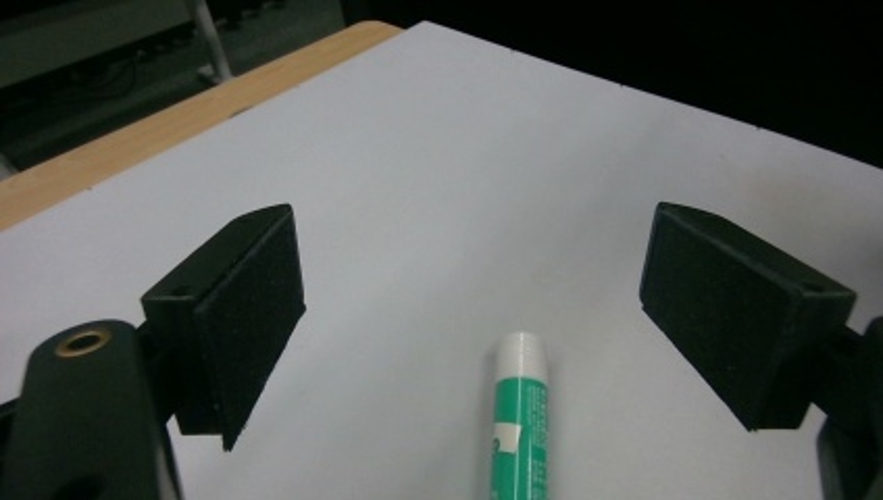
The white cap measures 2 centimetres across.
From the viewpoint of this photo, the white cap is 22 centimetres away.
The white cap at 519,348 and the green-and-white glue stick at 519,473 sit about 6 centimetres from each other.
